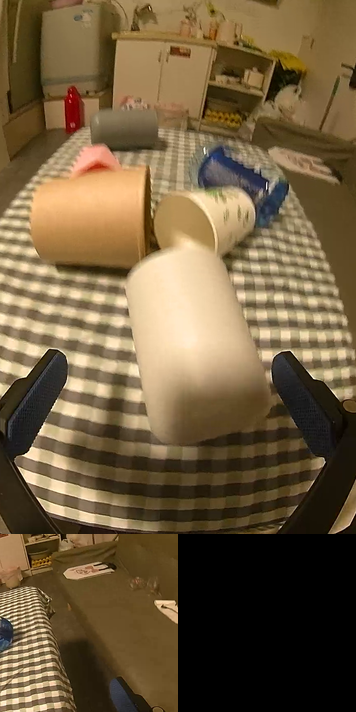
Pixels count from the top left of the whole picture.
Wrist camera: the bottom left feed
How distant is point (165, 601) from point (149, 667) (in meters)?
0.422

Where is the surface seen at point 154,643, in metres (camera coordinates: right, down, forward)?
(0.249, 0.071, 0.554)

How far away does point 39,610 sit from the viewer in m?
0.372

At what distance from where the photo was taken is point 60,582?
3.279 feet

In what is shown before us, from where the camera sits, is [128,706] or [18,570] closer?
[128,706]

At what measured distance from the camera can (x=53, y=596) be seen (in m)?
1.460

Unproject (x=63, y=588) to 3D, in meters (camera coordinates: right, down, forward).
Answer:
(-0.153, -0.210, 0.952)

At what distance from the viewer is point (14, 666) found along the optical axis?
0.239m

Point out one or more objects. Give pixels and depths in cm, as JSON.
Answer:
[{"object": "long grey sofa", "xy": [166, 588], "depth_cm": 78.6}]

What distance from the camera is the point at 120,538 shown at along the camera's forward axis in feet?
3.467

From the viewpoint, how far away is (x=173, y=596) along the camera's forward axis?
749 millimetres

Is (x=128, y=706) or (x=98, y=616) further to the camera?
(x=98, y=616)

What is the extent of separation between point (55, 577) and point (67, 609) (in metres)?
0.291

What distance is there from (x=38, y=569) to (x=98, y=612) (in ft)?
5.032

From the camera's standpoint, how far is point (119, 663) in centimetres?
50.4

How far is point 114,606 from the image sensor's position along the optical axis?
2.418ft

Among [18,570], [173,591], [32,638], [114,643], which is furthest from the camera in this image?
[18,570]

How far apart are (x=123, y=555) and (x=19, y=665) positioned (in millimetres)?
1080
